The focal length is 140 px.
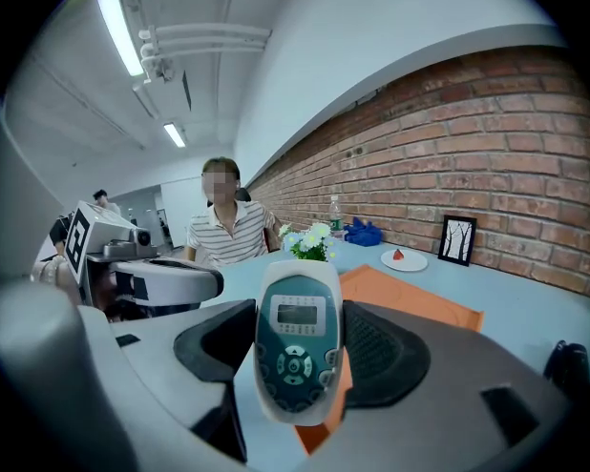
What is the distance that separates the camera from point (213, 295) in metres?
0.11

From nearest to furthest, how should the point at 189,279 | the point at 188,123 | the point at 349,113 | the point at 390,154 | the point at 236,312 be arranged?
1. the point at 236,312
2. the point at 189,279
3. the point at 390,154
4. the point at 349,113
5. the point at 188,123

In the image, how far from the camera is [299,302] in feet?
0.28

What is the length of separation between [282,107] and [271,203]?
4.164 feet

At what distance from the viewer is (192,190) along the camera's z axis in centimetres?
365.6

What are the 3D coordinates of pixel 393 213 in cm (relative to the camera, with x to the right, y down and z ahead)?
(41.9, -9.6, 53.4)

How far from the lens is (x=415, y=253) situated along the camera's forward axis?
1.408 ft

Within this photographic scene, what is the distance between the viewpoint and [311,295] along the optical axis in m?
0.09

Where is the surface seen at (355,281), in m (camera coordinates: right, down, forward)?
(0.119, 0.091, 0.265)

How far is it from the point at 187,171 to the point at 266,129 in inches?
149.06

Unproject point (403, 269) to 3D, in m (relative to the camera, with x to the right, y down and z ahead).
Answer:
(0.322, 0.102, 0.364)

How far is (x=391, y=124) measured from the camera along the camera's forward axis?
0.42 m

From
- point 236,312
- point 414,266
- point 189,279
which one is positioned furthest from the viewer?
point 414,266

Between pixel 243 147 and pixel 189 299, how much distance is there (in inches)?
115.35

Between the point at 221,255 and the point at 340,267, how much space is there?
519 mm

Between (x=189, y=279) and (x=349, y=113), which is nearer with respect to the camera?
(x=189, y=279)

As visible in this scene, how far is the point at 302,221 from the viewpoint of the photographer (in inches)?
51.22

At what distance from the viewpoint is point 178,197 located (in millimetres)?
3565

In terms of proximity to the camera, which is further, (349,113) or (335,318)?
(349,113)

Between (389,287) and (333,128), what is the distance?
2.792ft

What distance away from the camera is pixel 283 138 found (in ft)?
3.20

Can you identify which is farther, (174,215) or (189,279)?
(174,215)

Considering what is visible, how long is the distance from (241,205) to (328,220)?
0.57 meters
